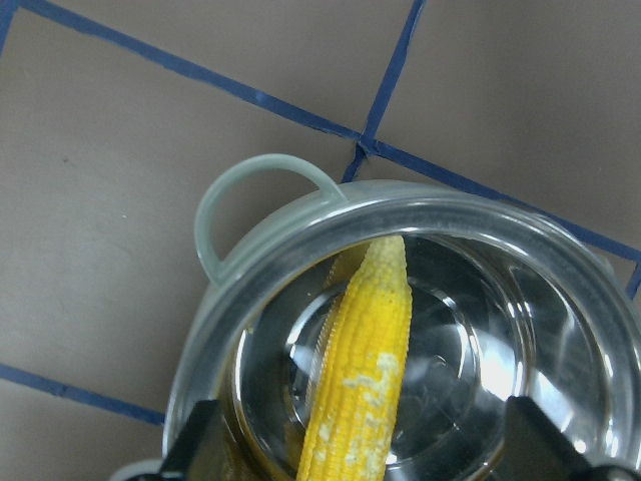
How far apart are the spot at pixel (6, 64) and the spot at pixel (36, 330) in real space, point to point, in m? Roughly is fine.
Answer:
Somewhere around 0.18 m.
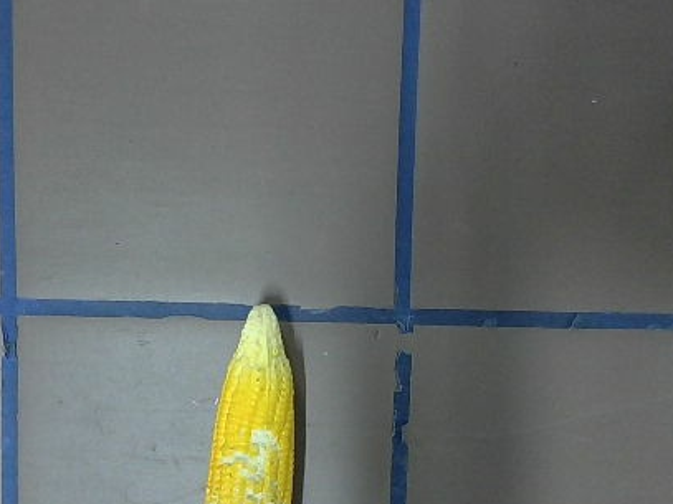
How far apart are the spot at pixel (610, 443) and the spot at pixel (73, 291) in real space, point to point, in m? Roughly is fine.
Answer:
Somewhere around 0.34 m.
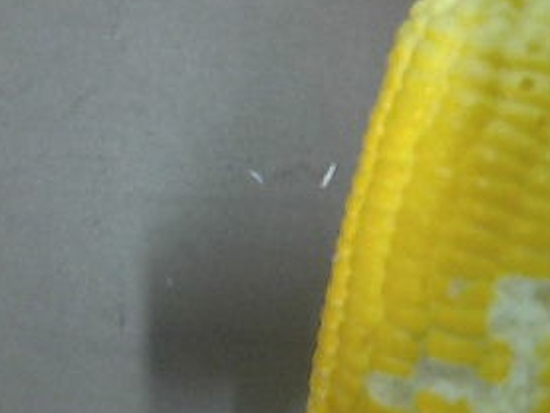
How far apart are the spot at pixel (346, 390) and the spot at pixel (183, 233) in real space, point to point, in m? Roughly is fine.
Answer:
Somewhere around 0.05 m.
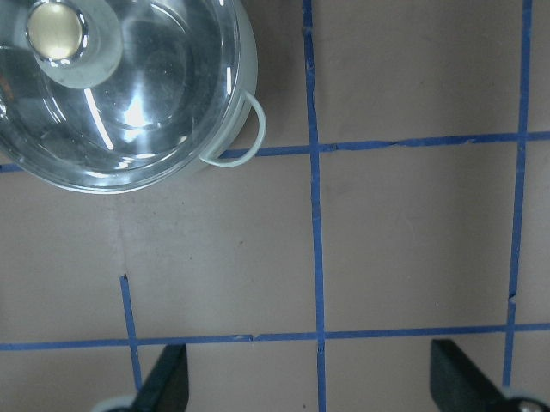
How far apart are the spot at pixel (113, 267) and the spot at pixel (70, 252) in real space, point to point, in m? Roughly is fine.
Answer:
Somewhere around 0.06 m.
